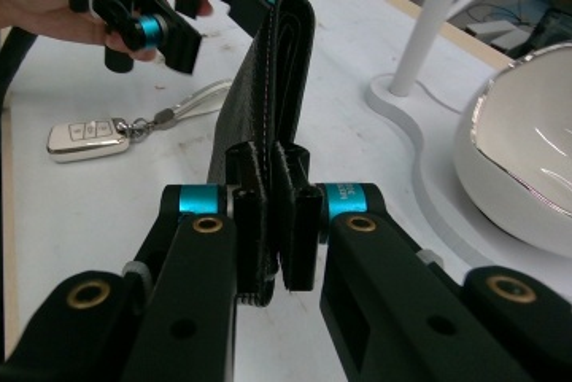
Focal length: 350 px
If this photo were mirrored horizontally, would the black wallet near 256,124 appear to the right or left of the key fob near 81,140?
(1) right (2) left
2
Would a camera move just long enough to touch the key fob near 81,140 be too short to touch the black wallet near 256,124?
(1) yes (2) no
2
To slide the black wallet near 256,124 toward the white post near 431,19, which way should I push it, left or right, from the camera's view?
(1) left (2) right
2
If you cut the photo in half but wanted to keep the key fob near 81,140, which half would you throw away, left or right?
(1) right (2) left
1
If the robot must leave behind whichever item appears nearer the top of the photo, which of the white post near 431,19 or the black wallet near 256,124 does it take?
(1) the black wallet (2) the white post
1
